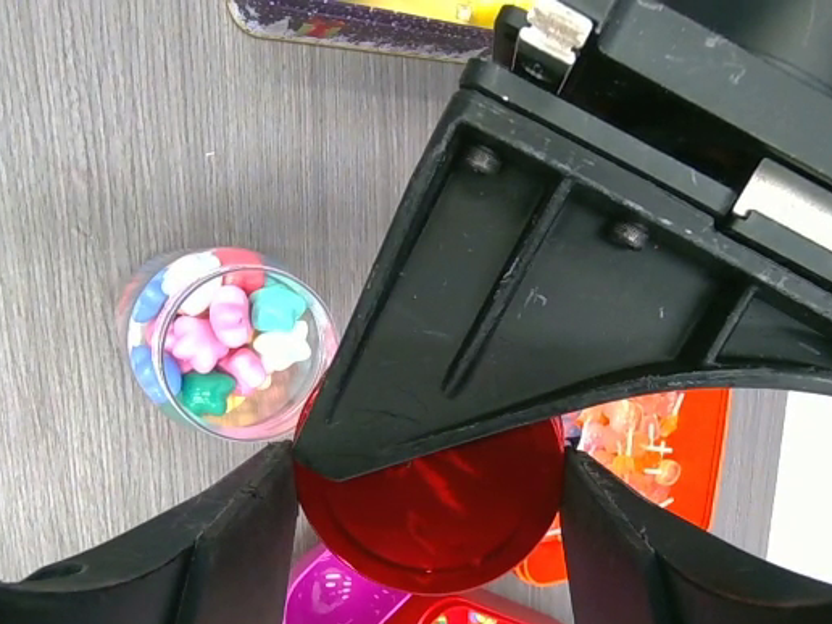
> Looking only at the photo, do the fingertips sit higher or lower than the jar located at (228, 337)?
Lower
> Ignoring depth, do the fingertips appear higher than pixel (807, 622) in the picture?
Yes
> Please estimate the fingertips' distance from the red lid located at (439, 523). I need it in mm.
16 mm
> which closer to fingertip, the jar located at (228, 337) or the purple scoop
The jar
